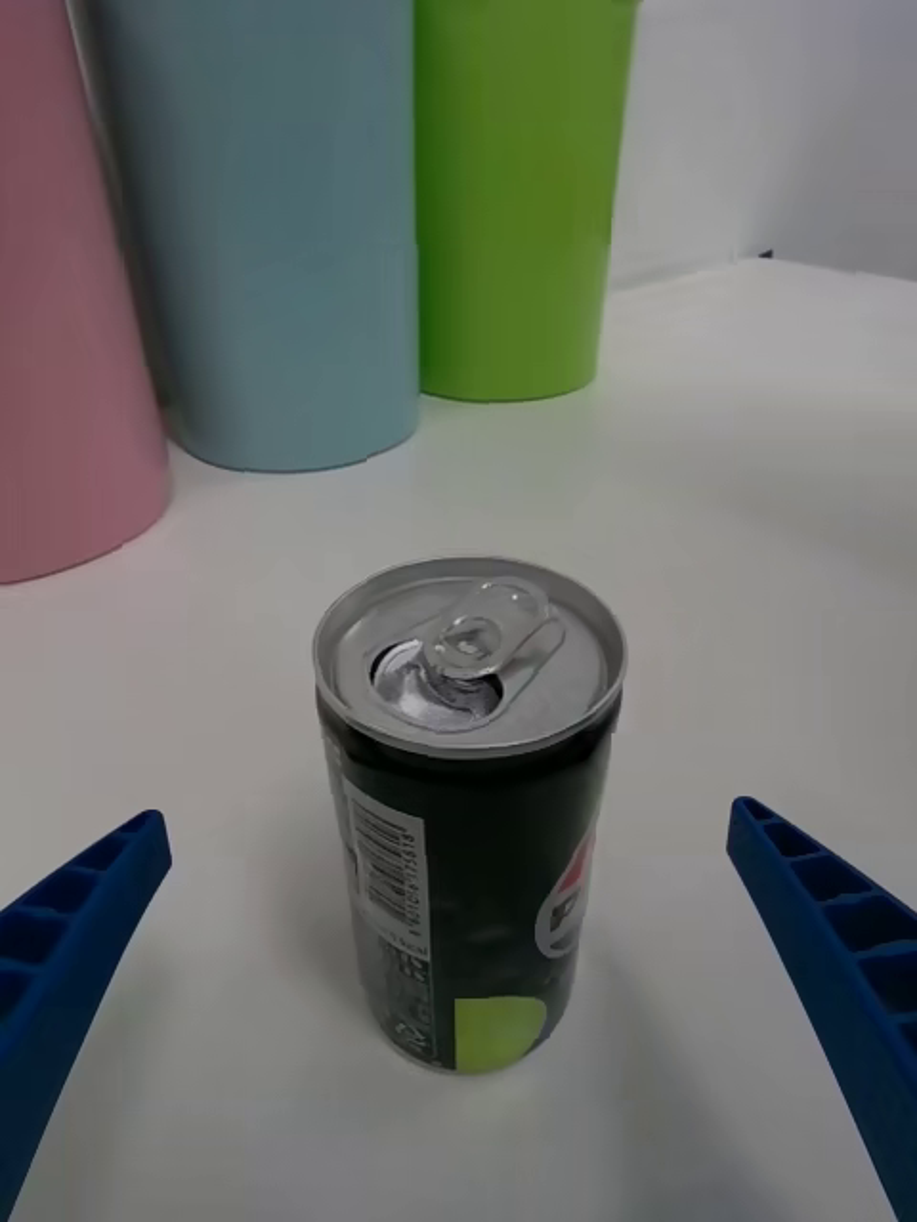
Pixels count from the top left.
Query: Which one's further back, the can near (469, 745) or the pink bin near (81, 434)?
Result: the pink bin
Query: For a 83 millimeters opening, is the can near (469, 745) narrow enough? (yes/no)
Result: yes
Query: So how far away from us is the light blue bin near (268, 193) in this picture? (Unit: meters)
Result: 0.336 meters
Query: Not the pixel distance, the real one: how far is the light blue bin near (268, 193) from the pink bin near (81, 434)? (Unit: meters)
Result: 0.137 meters
